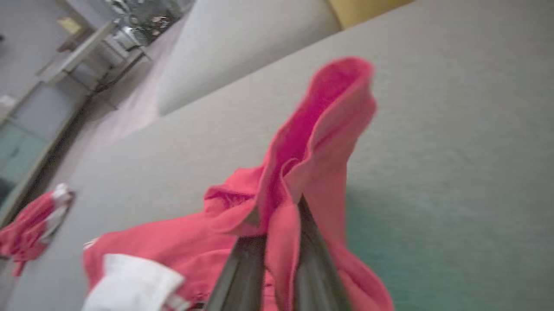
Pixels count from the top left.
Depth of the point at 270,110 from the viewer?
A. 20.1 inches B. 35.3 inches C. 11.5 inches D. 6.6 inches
C

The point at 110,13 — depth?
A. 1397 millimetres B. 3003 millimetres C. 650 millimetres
B

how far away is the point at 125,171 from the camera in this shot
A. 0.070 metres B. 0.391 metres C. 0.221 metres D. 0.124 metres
B

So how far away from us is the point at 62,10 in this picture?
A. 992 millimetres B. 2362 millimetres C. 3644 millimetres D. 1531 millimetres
B

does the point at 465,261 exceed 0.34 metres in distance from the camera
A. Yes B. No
B

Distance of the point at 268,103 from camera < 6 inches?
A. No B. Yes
A

